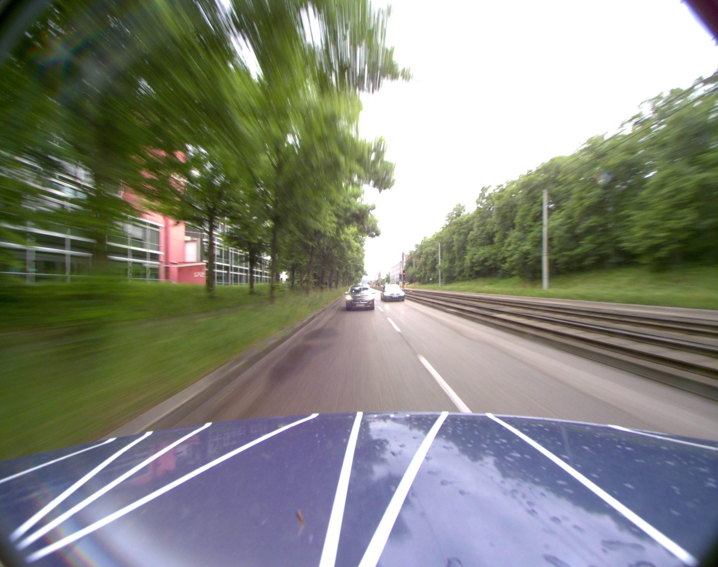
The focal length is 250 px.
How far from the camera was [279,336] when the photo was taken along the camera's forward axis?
288 inches

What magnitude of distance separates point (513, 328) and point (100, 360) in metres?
10.2

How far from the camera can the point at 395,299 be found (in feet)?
72.2

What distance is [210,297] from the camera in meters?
16.7

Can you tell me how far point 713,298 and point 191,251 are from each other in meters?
55.7

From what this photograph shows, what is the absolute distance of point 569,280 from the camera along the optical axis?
2605cm

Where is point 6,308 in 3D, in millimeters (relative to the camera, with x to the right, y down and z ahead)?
(-13545, 846, 9643)

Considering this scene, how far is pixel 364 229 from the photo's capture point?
17.4 m

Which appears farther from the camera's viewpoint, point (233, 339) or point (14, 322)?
point (14, 322)

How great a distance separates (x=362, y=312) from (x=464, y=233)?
145 feet

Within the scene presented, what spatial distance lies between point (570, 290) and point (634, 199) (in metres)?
9.71

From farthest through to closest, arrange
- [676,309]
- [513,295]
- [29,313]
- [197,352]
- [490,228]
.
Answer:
[490,228]
[513,295]
[676,309]
[29,313]
[197,352]

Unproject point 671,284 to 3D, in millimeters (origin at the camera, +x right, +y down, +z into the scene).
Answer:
(20954, -120, 16994)

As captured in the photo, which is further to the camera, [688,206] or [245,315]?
[688,206]

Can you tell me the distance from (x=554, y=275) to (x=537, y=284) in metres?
2.64

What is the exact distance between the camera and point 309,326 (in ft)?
31.7

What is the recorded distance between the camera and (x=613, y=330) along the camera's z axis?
27.5 feet

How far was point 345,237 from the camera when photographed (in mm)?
20757

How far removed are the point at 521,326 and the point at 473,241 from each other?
140 feet

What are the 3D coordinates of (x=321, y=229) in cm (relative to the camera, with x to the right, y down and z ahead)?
(-179, -262, 1167)

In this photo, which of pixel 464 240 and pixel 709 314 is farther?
pixel 464 240

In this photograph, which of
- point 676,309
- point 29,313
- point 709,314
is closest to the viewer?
point 29,313

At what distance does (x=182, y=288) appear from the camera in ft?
57.9
